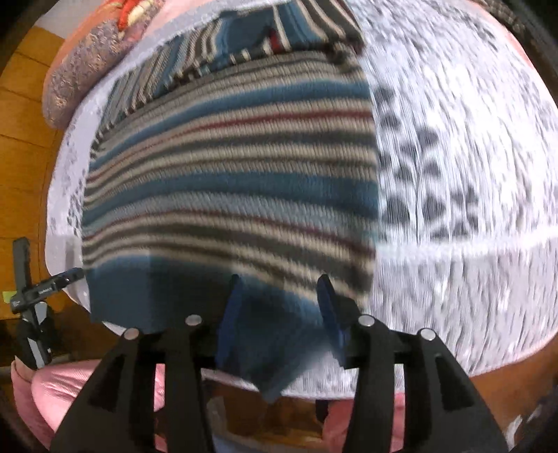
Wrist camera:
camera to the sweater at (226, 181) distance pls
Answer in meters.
around 0.208 m
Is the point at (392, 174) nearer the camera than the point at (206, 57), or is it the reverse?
the point at (392, 174)
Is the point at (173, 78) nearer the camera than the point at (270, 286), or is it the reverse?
the point at (270, 286)
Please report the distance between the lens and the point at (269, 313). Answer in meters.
around 0.187 m
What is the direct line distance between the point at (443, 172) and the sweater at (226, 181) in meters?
around 0.216 m
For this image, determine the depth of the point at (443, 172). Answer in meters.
around 0.154 m
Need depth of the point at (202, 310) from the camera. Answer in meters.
around 0.207 m
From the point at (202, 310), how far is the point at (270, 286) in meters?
around 0.085 m
